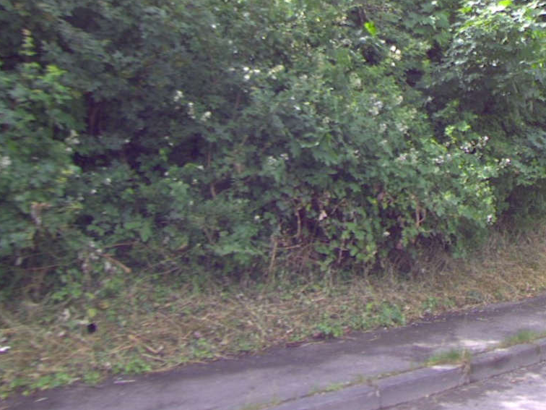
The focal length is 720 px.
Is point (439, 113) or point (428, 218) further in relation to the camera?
point (439, 113)

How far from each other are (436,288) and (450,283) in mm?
294

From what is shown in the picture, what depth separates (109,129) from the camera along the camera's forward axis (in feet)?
20.7

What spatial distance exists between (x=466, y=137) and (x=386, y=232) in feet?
5.83

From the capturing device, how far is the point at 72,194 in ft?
17.6

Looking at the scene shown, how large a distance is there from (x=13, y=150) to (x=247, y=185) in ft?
7.23

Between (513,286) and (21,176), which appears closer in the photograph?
(21,176)

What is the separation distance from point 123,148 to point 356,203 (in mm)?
2483

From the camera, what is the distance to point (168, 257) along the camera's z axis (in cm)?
624

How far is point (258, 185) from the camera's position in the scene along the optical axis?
6778 mm

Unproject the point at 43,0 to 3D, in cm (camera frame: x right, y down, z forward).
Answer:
(-182, -156, 568)

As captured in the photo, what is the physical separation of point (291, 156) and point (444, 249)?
2.67 meters

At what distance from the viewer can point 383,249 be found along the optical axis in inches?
298

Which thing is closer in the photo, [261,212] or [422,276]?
[261,212]

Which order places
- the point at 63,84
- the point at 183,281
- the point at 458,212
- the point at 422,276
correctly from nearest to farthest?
the point at 63,84
the point at 183,281
the point at 458,212
the point at 422,276

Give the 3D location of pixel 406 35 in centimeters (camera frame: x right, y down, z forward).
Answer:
(166, -203, 877)

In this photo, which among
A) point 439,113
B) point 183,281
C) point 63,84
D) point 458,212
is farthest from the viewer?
point 439,113

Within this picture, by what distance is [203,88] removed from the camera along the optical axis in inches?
246

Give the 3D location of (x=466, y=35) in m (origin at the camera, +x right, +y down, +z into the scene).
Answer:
(2.30, -1.93, 8.38)

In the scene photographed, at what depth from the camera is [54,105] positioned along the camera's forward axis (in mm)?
5655

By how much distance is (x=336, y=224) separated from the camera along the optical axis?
727 centimetres

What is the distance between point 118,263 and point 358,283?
8.31ft

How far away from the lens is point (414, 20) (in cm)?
930
